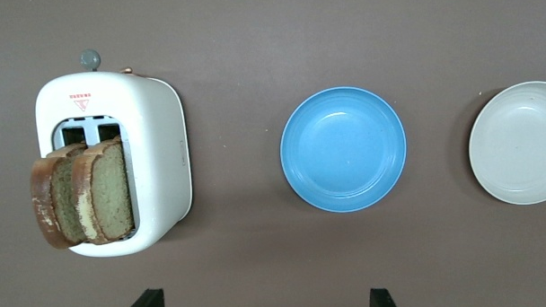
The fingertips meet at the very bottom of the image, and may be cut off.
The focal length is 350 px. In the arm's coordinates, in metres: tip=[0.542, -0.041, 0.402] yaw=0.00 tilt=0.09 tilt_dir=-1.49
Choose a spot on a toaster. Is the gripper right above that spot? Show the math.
Toaster: at (157, 152)
Spot straight below the gripper: (281, 160)
Error right in the picture ≈ -0.151 m
Error up in the picture ≈ 0.032 m
Picture right, in the arm's axes = (cos(yaw), sin(yaw)) = (cos(0.00), sin(0.00)) = (1.000, 0.000)
Picture up, in the arm's axes = (-sin(yaw), cos(yaw)) = (0.000, 1.000)
Move = error right * picture right + error up * picture up = -0.151 * (1.000, 0.000) + 0.032 * (0.000, 1.000) = (-0.151, 0.032) m
New position = tip + move = (0.542, -0.041) + (-0.151, 0.032) = (0.391, -0.009) m
Distance to move = sqrt((-0.151)^2 + 0.032^2) = 0.154 m
Lined up (within 0.02 m)? 0.154 >= 0.02, so no
